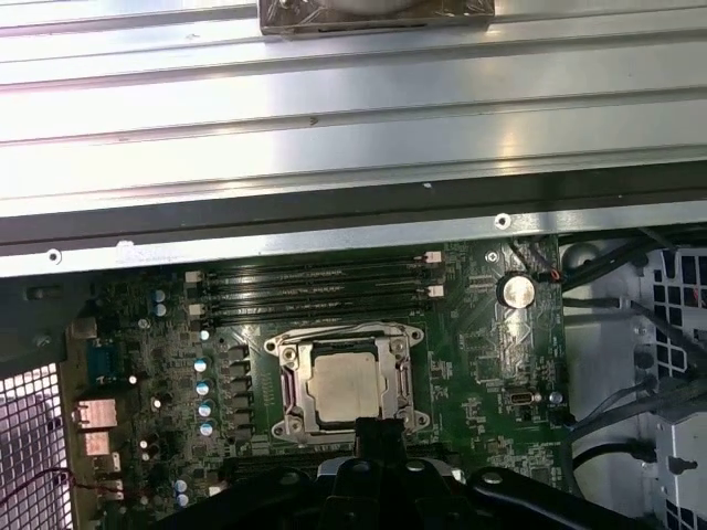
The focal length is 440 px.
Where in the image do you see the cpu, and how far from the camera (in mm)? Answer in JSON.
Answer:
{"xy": [347, 384], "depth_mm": 276}

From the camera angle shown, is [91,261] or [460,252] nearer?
[91,261]

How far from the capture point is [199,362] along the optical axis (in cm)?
27.6

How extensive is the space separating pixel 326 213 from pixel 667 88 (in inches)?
11.92

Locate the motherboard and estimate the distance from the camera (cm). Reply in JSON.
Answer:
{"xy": [486, 363], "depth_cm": 28.3}

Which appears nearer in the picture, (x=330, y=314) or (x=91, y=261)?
(x=91, y=261)

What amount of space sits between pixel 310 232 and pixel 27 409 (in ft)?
0.653

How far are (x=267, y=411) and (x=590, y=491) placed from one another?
0.743ft

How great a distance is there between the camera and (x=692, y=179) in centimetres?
13.1

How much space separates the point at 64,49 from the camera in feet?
0.995

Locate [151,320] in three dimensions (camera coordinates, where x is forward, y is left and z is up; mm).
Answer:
(285, 130, -33)

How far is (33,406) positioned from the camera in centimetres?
23.0

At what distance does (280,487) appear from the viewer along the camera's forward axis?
105 mm

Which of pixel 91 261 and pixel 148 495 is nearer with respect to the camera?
pixel 91 261

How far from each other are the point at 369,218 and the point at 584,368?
0.782 ft

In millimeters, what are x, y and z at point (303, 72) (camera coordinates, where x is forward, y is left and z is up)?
(304, 33, 138)

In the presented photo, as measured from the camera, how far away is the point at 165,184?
0.309 m

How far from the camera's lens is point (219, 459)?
0.939 ft

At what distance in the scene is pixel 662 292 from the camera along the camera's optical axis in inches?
10.93
